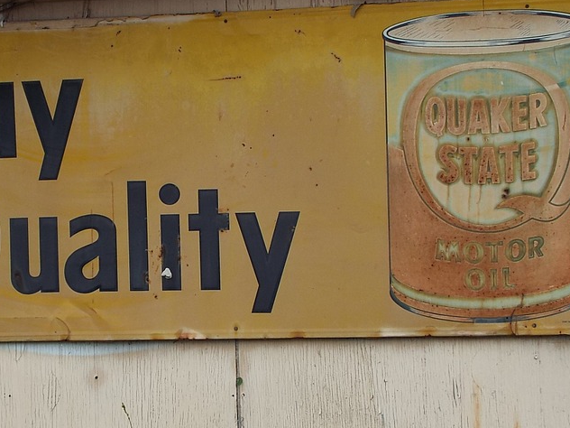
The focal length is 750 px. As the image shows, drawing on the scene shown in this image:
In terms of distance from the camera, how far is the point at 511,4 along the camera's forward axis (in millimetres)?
3312

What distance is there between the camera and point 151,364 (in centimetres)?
329

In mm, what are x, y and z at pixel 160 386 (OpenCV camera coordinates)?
(-553, 760, 3285)

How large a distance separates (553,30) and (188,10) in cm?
156

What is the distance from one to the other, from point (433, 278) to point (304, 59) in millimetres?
1093

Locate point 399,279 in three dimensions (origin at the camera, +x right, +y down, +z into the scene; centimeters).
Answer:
(48, 28, 328)

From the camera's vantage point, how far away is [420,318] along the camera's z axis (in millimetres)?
3272

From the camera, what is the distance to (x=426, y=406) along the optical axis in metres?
3.29

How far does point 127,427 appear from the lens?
3.28 meters

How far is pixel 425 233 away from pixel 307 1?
1.13m

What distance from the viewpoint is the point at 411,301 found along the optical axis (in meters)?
3.27

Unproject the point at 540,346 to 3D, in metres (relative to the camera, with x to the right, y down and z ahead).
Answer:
(1.07, 0.56, 3.29)

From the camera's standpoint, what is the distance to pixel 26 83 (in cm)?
330

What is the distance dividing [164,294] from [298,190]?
2.43ft

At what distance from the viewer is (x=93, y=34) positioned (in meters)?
3.32

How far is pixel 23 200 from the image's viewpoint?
327 cm

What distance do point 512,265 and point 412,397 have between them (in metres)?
0.70

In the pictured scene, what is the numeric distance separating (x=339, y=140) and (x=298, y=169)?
0.21 meters
